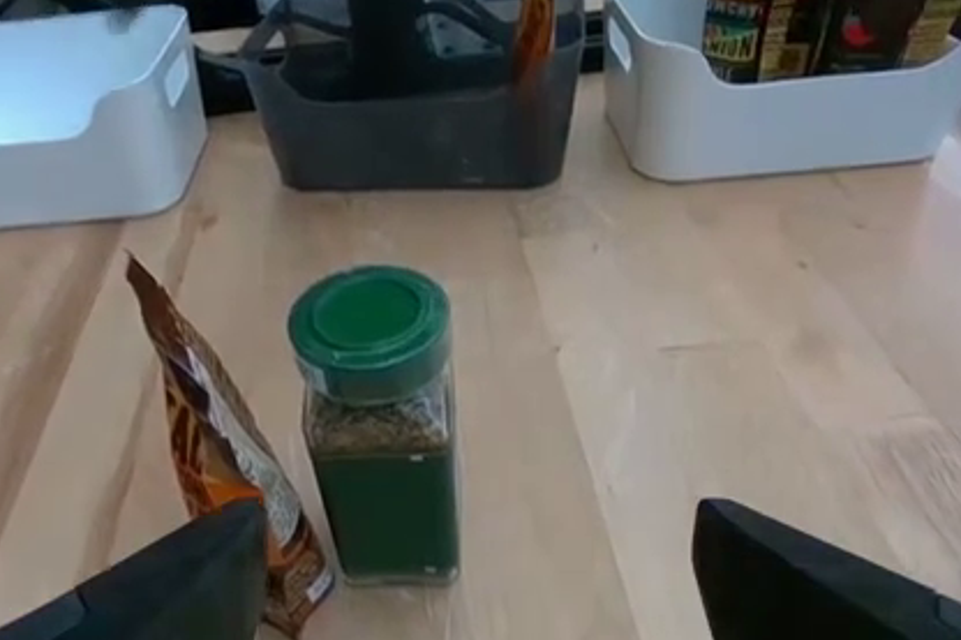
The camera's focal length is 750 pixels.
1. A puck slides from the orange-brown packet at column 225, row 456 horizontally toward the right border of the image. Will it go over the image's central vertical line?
Yes.
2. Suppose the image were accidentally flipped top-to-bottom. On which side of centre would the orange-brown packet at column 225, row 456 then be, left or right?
Left.
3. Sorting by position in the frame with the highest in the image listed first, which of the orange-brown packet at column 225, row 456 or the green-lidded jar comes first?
The green-lidded jar.
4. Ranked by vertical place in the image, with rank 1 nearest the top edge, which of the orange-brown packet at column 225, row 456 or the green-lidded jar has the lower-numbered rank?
The green-lidded jar.
